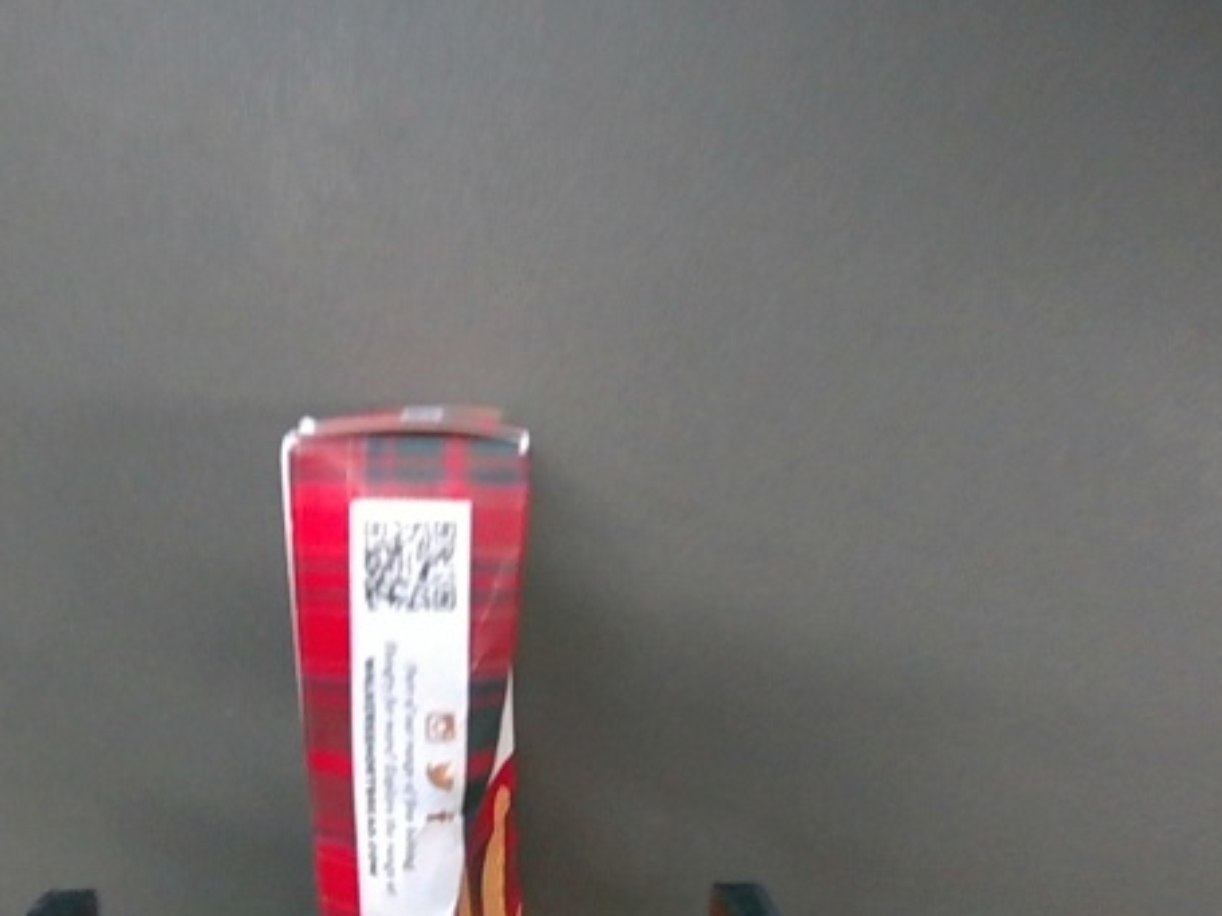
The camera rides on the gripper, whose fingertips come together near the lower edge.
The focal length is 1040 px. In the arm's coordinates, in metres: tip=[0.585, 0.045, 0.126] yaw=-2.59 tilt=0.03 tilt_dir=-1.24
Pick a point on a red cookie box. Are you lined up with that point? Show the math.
Red cookie box: at (417, 761)
Spot straight below the gripper: (403, 855)
Offset right in the image ≈ 0.003 m
Offset up in the image ≈ 0.016 m
Image right, in the arm's axes = (cos(yaw), sin(yaw)) = (cos(-2.59), sin(-2.59)) = (-0.852, -0.524)
Image up, in the arm's axes = (-sin(yaw), cos(yaw)) = (0.524, -0.852)
Move = offset right × image right + offset up × image up = 0.003 × (-0.852, -0.524) + 0.016 × (0.524, -0.852) = (0.006, -0.015) m
Target = tip + move = (0.585, 0.045) + (0.006, -0.015) = (0.591, 0.030) m
Distance to move = √(0.006² + (-0.015)²) = 0.016 m
Lined up (within 0.02 m)? 0.016 < 0.02, so yes
